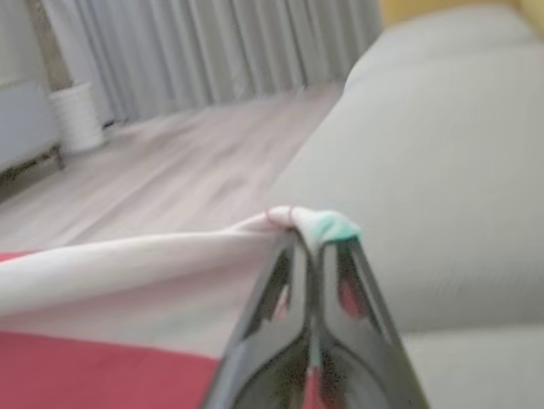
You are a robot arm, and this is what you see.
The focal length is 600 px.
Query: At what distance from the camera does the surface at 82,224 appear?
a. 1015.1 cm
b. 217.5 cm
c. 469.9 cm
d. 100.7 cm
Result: b. 217.5 cm
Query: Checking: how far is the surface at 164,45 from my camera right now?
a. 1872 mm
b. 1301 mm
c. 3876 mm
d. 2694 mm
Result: c. 3876 mm
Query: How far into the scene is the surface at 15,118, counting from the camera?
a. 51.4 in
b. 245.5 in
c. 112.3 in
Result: c. 112.3 in
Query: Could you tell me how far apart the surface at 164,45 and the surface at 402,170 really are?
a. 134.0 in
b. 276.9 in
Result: a. 134.0 in
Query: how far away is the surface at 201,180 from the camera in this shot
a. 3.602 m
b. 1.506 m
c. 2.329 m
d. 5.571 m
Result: c. 2.329 m
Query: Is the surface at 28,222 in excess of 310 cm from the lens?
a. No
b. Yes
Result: a. No
